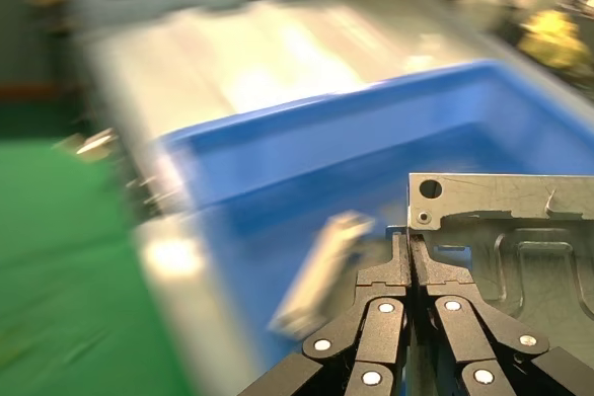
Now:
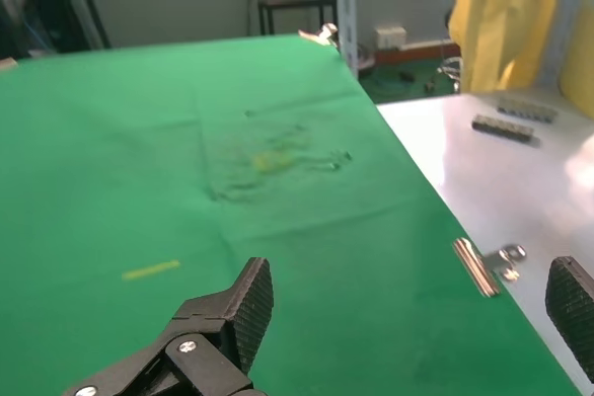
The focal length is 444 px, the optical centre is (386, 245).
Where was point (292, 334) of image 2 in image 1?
out of view
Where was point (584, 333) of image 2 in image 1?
on the gripper
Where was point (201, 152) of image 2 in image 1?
out of view
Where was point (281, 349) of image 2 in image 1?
out of view
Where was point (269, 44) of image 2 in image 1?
[19, 155]
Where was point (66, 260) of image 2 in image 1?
out of view
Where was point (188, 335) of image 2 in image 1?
on the gripper
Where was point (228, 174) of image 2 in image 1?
out of view
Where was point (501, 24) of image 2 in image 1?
hidden
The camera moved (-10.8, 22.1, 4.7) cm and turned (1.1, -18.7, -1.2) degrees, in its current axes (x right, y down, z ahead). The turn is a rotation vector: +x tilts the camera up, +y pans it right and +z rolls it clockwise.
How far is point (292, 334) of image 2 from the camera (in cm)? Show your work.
Match in image 1: out of view, so can't triangulate
Estimated depth ~ 37.7 cm
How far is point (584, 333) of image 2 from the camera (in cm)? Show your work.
Match in image 1: it moves with the camera, so can't triangulate
Estimated depth ~ 12.7 cm
